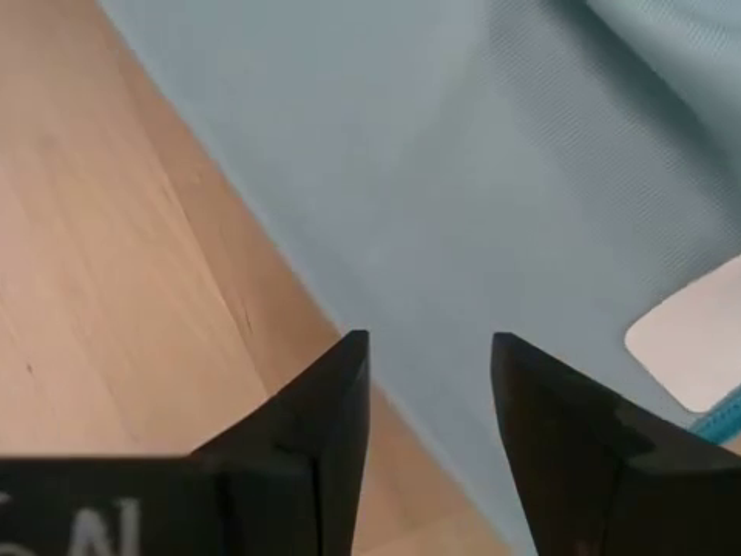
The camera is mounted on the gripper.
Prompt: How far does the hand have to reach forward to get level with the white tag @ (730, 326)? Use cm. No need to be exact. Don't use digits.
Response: four centimetres

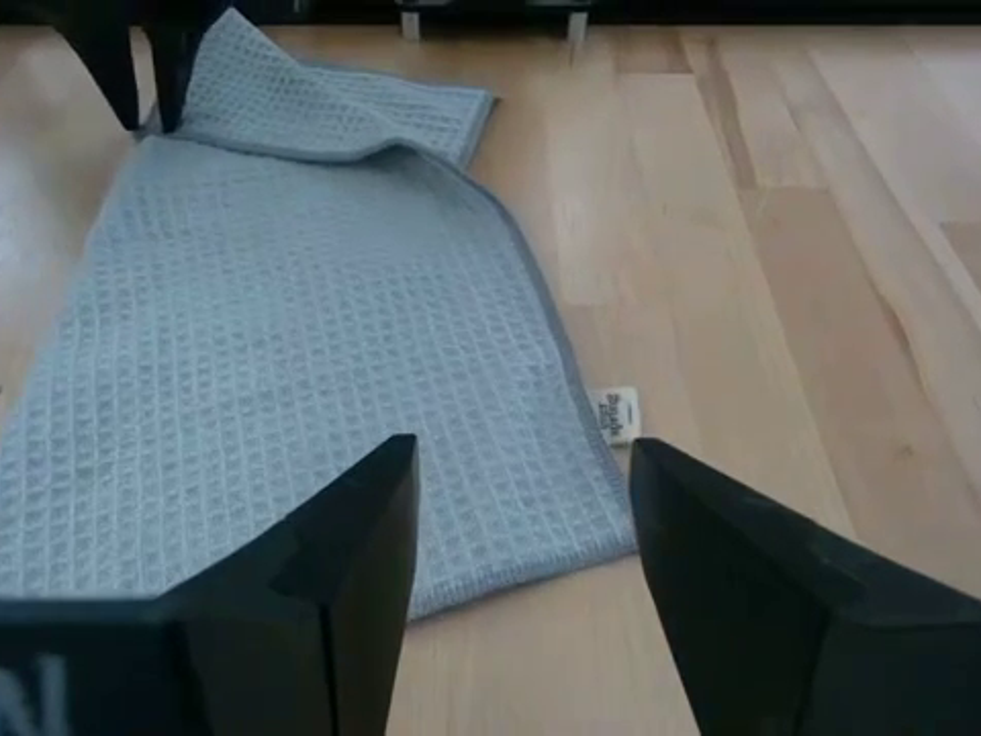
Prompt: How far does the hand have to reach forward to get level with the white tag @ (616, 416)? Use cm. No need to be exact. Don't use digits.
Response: fourteen centimetres

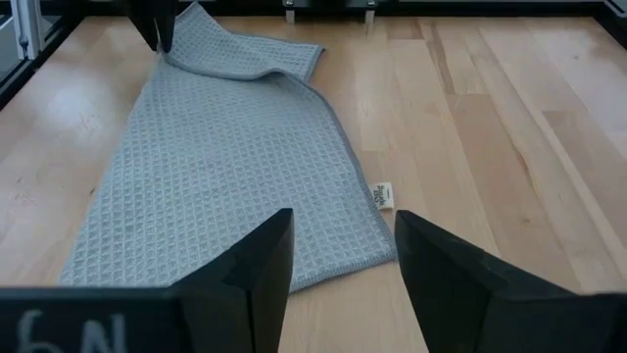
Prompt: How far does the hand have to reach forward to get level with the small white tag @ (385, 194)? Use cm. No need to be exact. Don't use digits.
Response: fifteen centimetres

